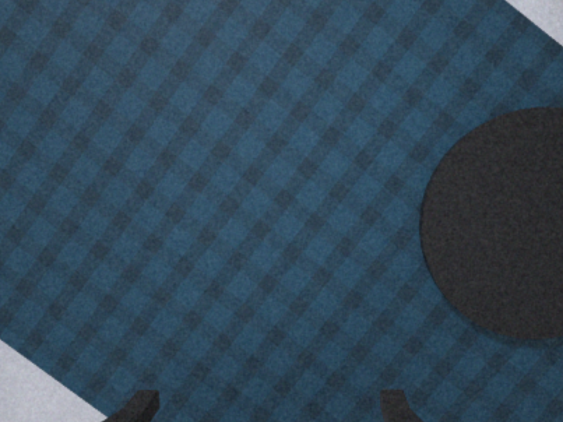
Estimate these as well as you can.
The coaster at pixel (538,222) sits 4.8 in from the camera.
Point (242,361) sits 5.6 in from the camera.
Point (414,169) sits 5.1 in from the camera.
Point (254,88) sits 5.3 in from the camera.
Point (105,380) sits 5.9 in from the camera.
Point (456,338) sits 5.2 in from the camera.
